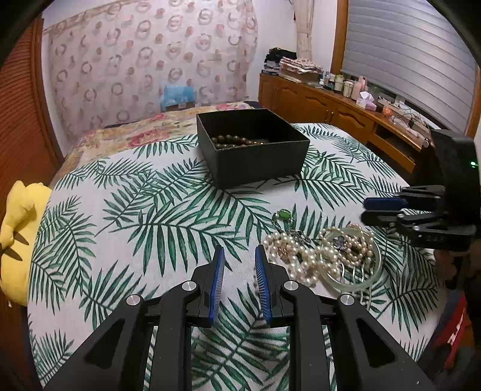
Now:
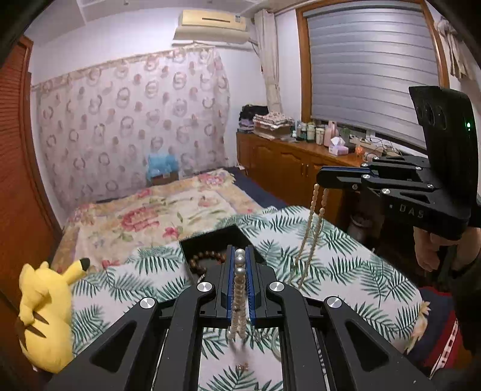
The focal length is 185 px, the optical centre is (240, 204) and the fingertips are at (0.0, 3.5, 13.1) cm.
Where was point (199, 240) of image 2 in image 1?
[222, 119]
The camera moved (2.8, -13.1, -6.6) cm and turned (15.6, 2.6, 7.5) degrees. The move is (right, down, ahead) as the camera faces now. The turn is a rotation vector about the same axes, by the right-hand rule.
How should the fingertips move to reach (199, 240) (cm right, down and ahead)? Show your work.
Same point in image 1: (222, 119)
Lens distortion: too large to triangulate
Depth by eye: about 37.5 cm
Right of the camera = (x - centre x) * depth / focal length = (199 - 240) * 37.5 / 185 = -8.3 cm
Down from the camera = (y - centre y) * depth / focal length = (240 - 204) * 37.5 / 185 = 7.3 cm
From the fingertips = (right, down, depth) - fingertips = (-8.3, 7.3, 37.5) - (0.0, 3.5, 13.1) = (-8.3, 3.8, 24.4) cm
Would closing now pinch that exact spot? no
